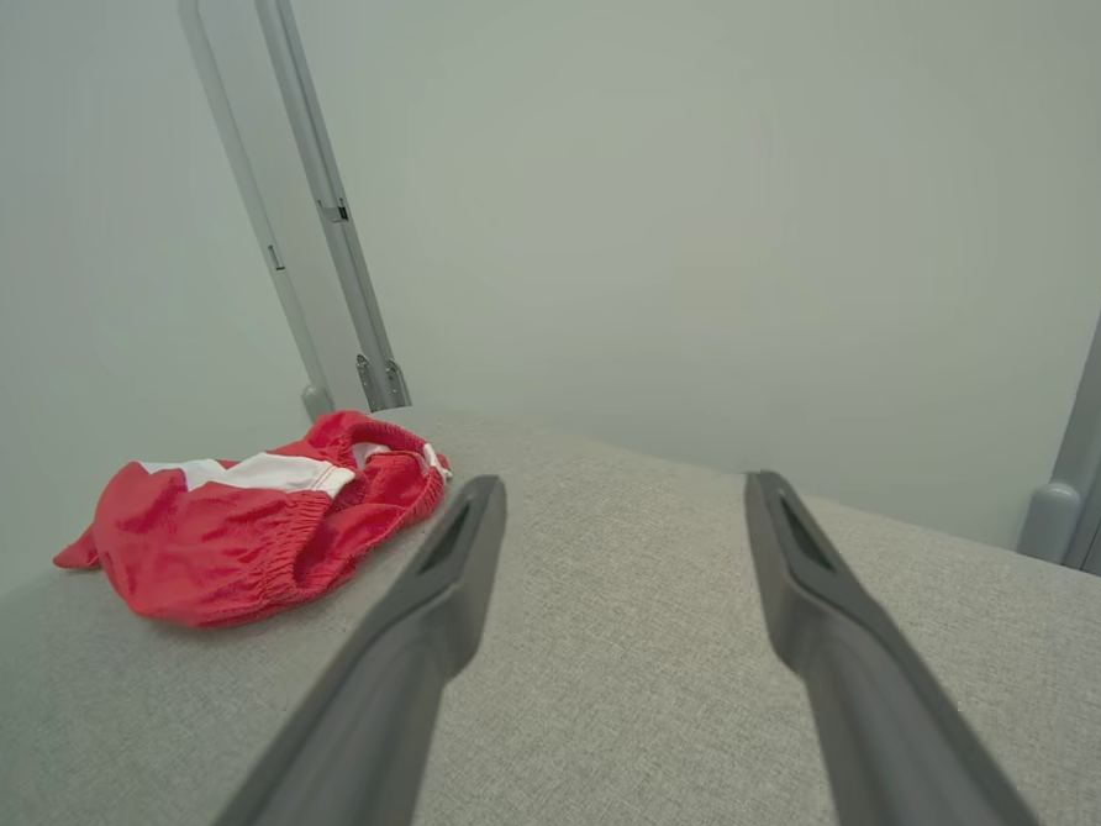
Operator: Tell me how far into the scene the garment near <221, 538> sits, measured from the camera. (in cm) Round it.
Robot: 35 centimeters
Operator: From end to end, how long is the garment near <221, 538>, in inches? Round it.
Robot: 10 inches
